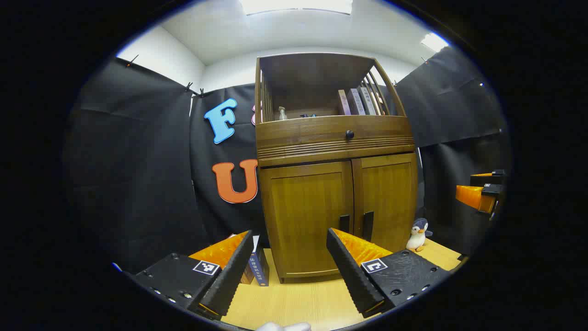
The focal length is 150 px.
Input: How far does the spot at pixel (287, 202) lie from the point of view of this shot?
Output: It's about 40.9 centimetres away.
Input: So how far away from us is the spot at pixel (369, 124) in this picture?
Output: 39.8 centimetres, roughly.
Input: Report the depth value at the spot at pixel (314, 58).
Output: Roughly 46.4 centimetres from the viewpoint.
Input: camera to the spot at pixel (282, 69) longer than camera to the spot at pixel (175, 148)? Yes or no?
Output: No.
